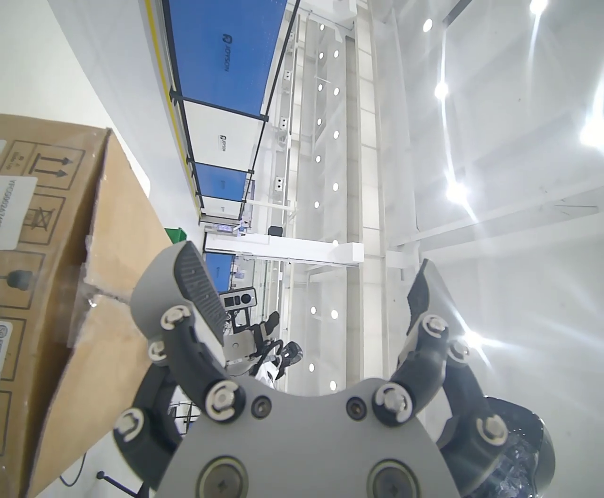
Q: How much distance separates the camera from the spot at (253, 368)?
A: 1.1 feet
Q: From this vantage point, how far off is the spot at (468, 170)?
A: 11.8 feet
Q: Depth to the spot at (236, 87), please.
A: 8.0 feet
Q: Which one's nearer, the spot at (482, 243) or the spot at (373, 294)?
A: The spot at (482, 243)
